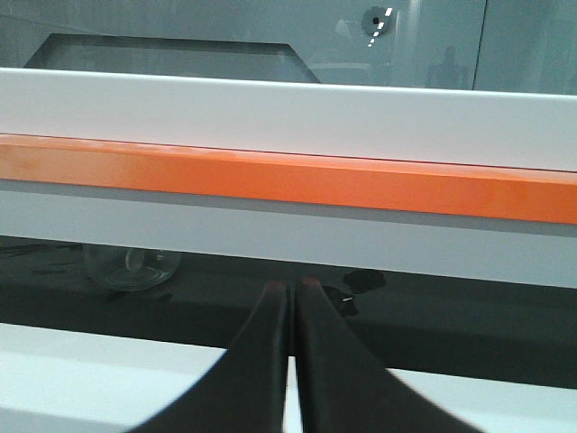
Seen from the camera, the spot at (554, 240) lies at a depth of 22 cm.
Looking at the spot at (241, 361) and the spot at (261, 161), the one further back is the spot at (261, 161).
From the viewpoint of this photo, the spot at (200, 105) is 24 cm away.
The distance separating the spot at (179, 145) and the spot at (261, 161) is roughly 6 cm.
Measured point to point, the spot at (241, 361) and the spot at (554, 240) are 20 cm apart.
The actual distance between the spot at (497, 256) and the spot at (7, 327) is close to 30 cm.
